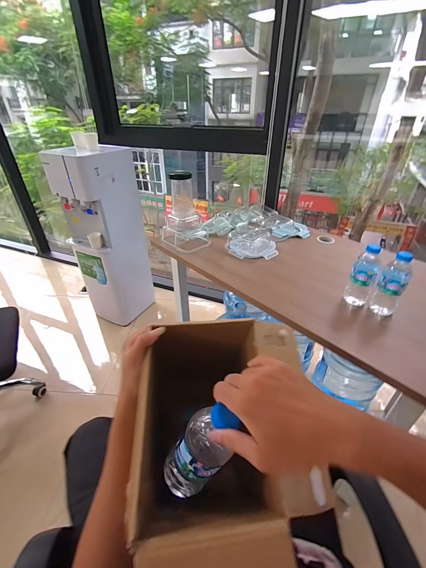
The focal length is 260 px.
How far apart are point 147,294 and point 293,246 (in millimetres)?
1106

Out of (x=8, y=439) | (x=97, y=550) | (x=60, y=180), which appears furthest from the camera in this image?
(x=60, y=180)

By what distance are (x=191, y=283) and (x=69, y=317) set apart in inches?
73.14

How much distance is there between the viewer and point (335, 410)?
22.5cm

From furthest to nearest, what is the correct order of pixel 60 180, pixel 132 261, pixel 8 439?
1. pixel 132 261
2. pixel 60 180
3. pixel 8 439

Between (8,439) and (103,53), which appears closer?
(8,439)

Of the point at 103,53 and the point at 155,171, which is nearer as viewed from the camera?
the point at 103,53

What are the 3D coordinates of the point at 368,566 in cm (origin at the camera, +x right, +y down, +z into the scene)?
(26.1, 47.6, 43.8)

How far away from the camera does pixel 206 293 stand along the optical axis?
1341 mm

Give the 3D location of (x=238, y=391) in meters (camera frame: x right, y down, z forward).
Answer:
(0.025, 0.108, 0.262)

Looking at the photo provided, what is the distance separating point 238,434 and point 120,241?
1.395 m

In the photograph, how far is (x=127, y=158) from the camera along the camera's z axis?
53.35 inches

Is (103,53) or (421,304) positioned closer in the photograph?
(421,304)

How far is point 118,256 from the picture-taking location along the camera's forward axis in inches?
59.06

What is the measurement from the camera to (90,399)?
124.9cm

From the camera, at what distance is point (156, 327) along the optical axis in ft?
1.335

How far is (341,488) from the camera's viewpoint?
1.691 ft

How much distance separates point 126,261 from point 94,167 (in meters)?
0.554

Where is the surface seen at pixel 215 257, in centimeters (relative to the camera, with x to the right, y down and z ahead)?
(1.0, -9.6, 95.1)

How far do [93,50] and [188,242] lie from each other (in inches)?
44.43

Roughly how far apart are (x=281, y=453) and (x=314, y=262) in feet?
2.592

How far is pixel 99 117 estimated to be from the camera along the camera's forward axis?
1465 mm

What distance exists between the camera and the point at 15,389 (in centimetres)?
118.4
